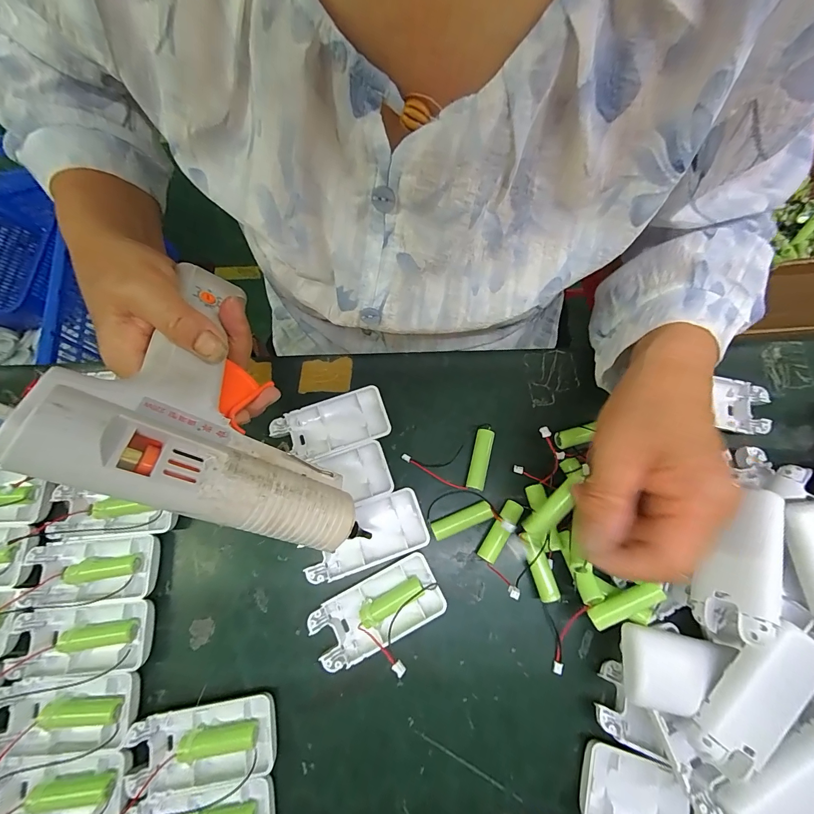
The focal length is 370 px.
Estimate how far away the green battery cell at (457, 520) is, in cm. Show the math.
Edges: (432, 533), (491, 507)
Physical size ~ 5.1 cm
Apparent size = sqrt((491 - 432)**2 + (533 - 507)**2) = 64 px
Depth = focal length * physical size / apparent size = 370 * 5.1 / 64 = 29.5 cm
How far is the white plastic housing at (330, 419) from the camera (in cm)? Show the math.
Edges: (271, 437), (382, 399)
Physical size ~ 9.9 cm
Apparent size = sqrt((382 - 271)**2 + (437 - 399)**2) = 117 px
Depth = focal length * physical size / apparent size = 370 * 9.9 / 117 = 31.3 cm
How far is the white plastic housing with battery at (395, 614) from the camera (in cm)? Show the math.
Edges: (318, 660), (441, 591)
Physical size ~ 10.4 cm
Apparent size = sqrt((441 - 318)**2 + (660 - 591)**2) = 141 px
Depth = focal length * physical size / apparent size = 370 * 10.4 / 141 = 27.3 cm
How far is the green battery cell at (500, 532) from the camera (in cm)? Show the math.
Edges: (517, 502), (483, 560)
Physical size ~ 5.2 cm
Apparent size = sqrt((517 - 483)**2 + (560 - 502)**2) = 67 px
Depth = focal length * physical size / apparent size = 370 * 5.2 / 67 = 28.7 cm
